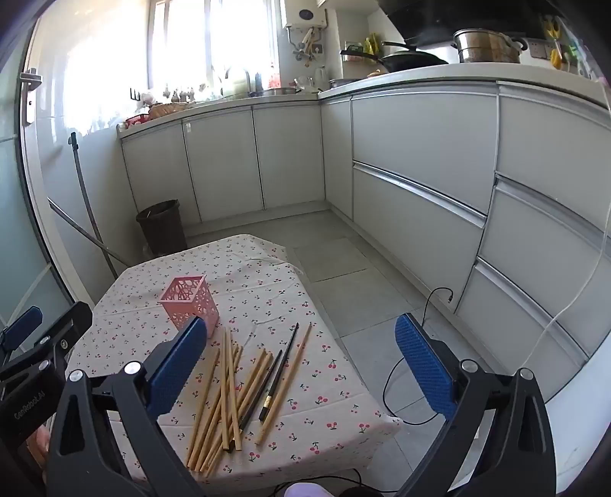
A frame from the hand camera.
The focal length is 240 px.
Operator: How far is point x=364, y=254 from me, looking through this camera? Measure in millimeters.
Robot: About 1102 millimeters
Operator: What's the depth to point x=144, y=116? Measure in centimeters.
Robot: About 101.5 centimeters
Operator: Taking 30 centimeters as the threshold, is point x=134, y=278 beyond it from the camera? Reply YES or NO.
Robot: YES
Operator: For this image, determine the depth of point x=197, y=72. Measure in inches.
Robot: About 51.8 inches
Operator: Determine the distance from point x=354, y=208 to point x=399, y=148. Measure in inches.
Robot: About 18.9 inches
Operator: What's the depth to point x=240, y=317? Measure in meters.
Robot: About 0.455 meters
